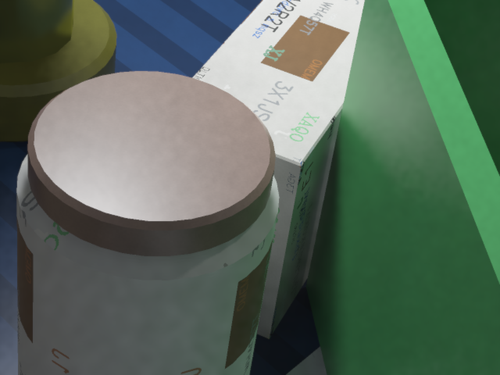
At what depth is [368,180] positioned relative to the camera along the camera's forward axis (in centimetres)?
47.2

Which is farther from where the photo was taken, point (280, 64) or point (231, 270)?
point (280, 64)

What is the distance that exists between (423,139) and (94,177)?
0.105 metres

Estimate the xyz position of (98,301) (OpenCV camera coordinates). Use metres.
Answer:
(-0.048, 0.036, 0.405)

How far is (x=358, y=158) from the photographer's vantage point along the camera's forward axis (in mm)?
486

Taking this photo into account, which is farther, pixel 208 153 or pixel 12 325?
pixel 12 325

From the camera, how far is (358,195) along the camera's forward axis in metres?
0.486

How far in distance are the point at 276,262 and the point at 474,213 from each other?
166mm

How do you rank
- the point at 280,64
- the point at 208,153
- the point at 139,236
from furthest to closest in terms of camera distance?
the point at 280,64
the point at 208,153
the point at 139,236

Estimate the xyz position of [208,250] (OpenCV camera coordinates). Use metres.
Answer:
(-0.013, 0.020, 0.401)

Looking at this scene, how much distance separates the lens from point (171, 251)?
39.3cm

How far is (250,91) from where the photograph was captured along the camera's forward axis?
0.516m

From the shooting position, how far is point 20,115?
2.014 feet

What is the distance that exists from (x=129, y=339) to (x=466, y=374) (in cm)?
11.1

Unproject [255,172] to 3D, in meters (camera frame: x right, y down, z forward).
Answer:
(0.002, -0.005, 0.409)

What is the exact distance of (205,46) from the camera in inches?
27.95

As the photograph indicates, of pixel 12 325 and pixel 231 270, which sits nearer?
pixel 231 270

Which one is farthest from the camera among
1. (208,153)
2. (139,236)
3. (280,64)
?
(280,64)

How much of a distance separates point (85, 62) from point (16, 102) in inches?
1.65

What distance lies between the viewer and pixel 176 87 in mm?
438

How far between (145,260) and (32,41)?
0.249m

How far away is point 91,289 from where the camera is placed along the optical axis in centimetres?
40.2
